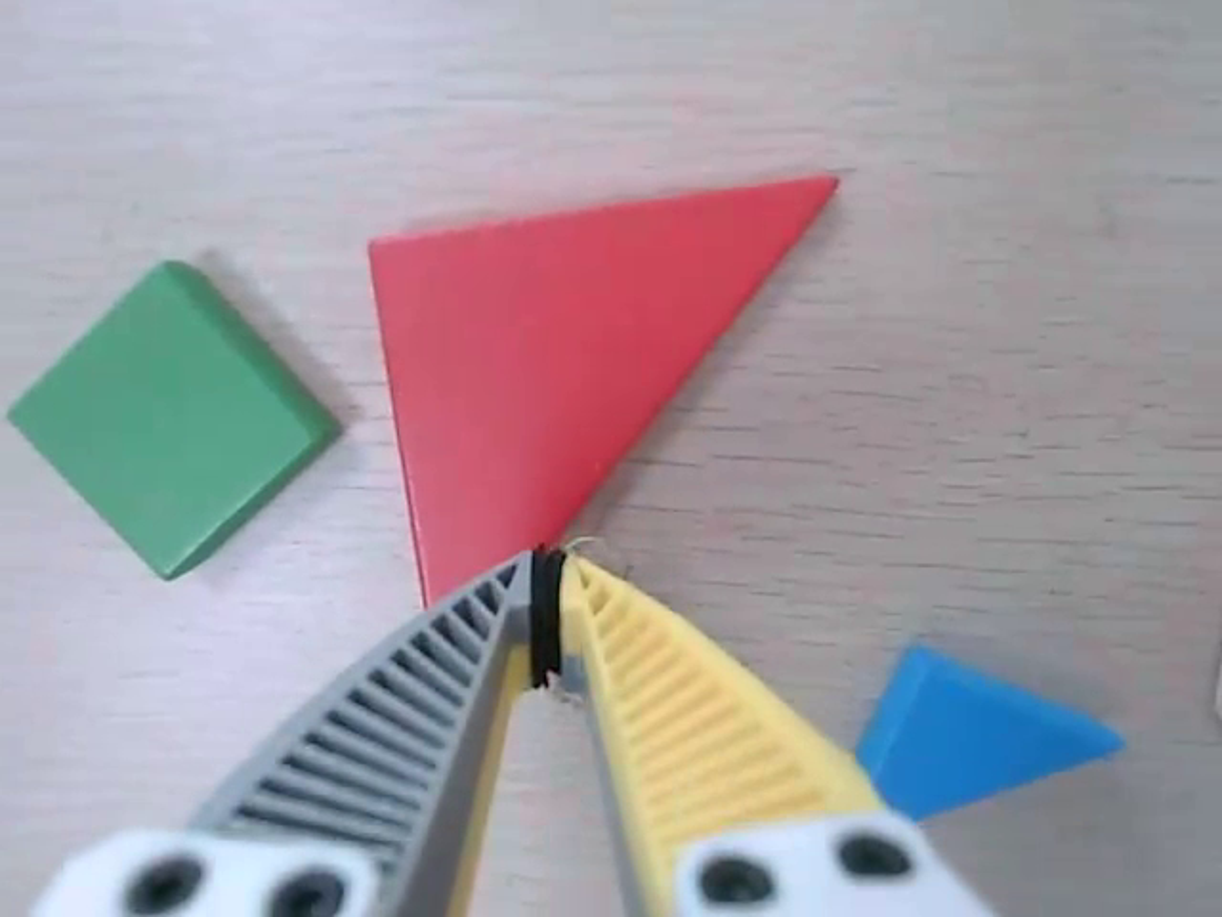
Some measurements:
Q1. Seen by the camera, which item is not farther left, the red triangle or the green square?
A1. The red triangle

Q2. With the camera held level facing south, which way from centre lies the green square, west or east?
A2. East

